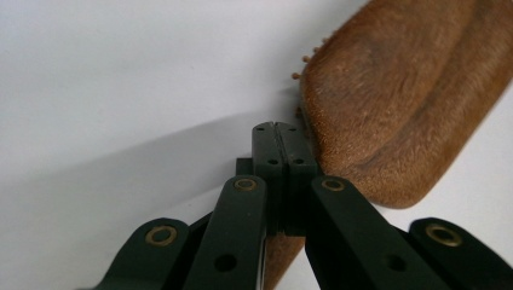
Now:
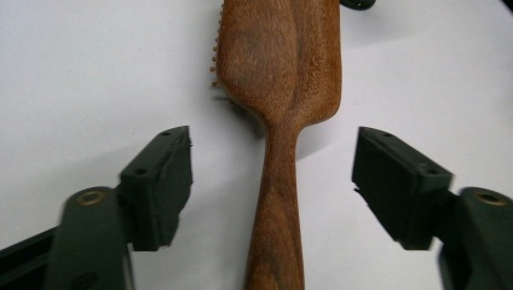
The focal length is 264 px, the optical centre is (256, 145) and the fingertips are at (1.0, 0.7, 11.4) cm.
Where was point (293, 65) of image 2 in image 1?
[401, 120]
